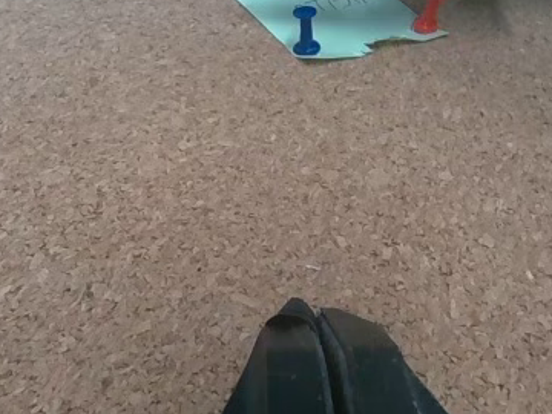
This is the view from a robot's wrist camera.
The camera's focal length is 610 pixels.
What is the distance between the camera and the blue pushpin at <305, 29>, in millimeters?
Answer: Looks like 180 mm.
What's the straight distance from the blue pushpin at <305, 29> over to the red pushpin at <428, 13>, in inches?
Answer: Best guess: 1.6 in.
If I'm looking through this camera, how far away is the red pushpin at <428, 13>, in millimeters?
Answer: Its depth is about 193 mm.
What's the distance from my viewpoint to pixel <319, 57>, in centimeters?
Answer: About 17.9 cm.
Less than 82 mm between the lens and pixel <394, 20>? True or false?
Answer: False
